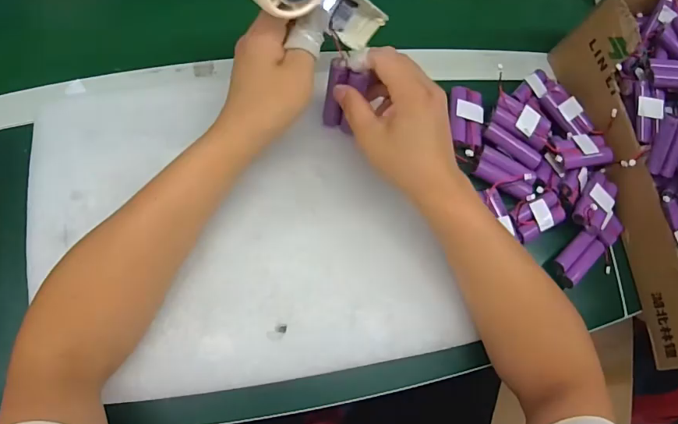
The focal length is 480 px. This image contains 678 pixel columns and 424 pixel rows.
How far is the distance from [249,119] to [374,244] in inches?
6.44

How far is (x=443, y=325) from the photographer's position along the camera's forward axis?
1.337ft

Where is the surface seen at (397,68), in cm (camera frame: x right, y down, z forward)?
(4.5, -11.0, 35.4)

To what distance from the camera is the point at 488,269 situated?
372 millimetres

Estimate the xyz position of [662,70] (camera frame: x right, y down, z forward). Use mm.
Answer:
(339, -148, 401)

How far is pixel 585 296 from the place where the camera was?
476 mm

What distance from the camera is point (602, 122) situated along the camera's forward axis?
0.473 metres

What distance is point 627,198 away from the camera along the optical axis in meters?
0.472

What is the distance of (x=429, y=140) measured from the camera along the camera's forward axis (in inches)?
13.91

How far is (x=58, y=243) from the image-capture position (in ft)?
1.198

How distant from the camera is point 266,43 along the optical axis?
335mm

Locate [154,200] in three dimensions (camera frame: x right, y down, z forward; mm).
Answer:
(-133, -8, 328)

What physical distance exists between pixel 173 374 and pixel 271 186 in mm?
185

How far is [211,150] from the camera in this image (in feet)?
1.095
